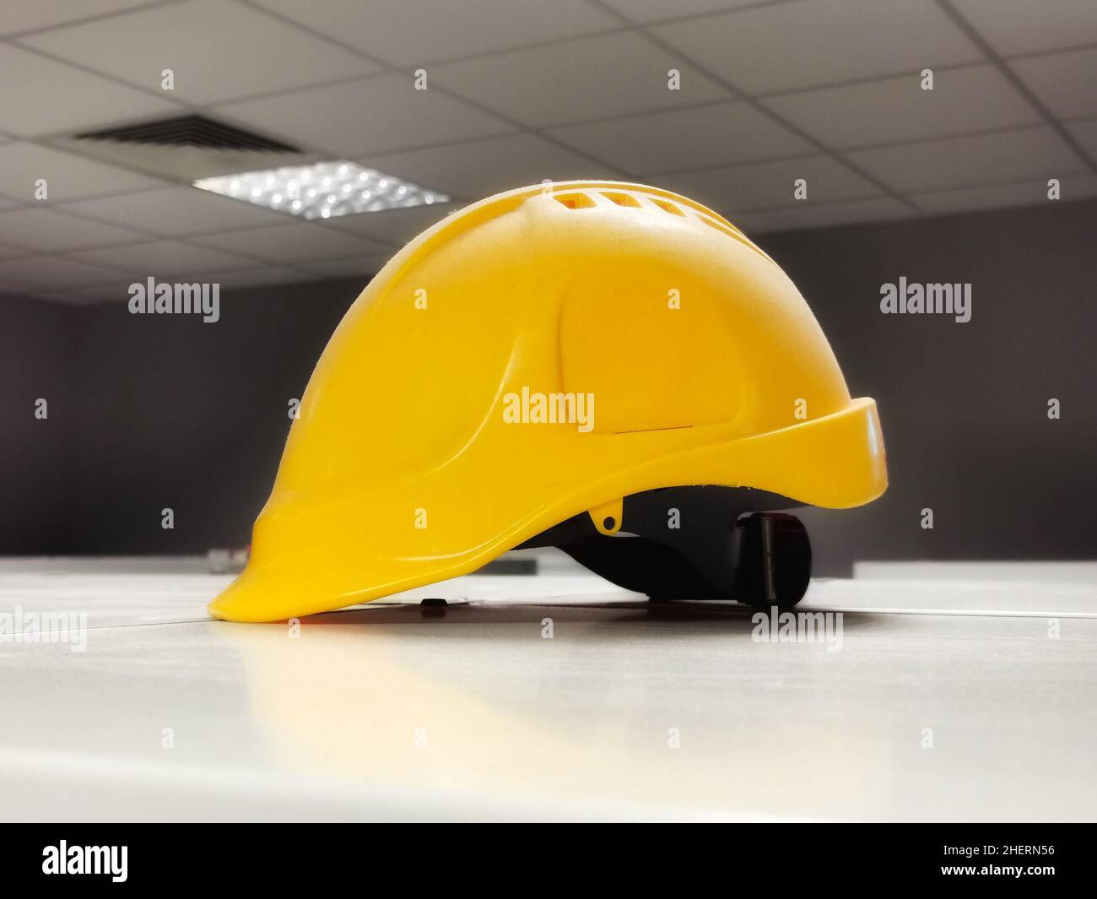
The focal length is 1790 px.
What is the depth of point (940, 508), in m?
6.000
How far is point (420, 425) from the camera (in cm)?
236.3
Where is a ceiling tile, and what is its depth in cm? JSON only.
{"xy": [578, 80], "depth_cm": 448.6}
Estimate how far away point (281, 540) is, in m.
2.384
